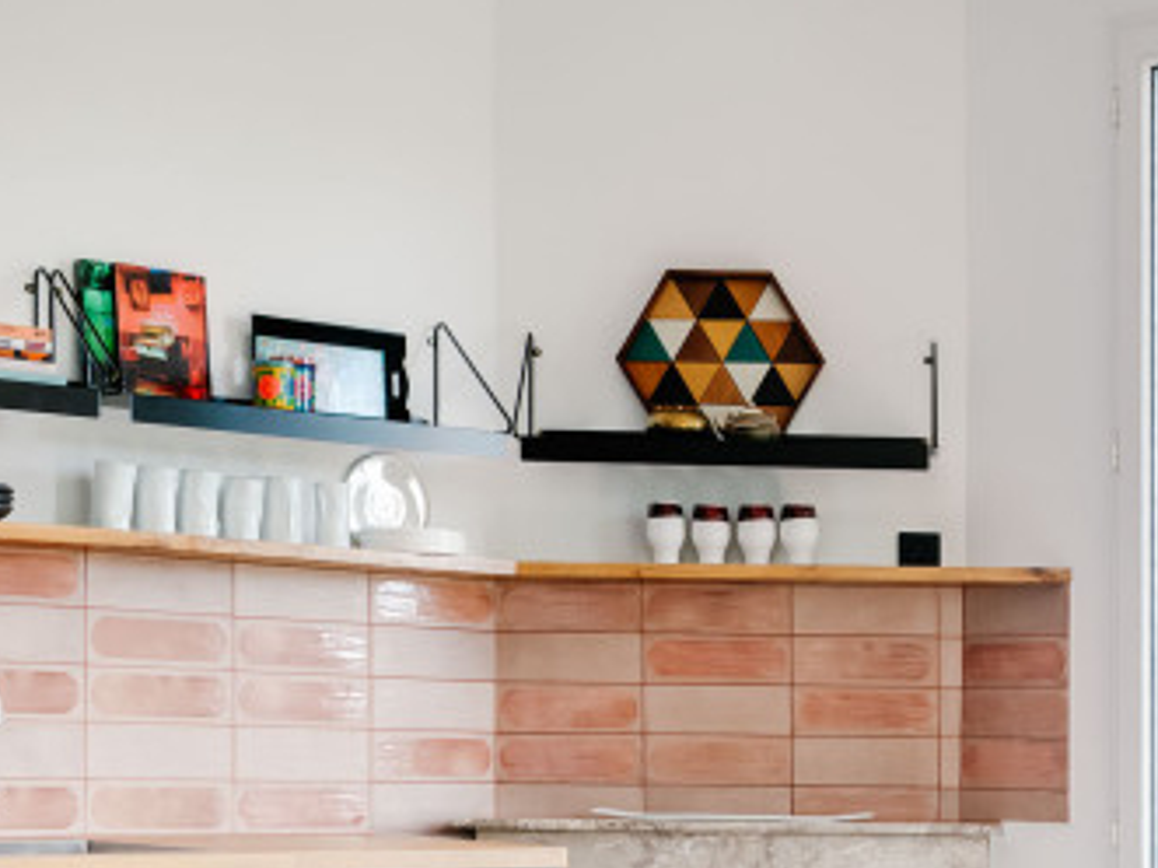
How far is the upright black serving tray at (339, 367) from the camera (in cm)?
491.0
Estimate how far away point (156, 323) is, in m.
4.641
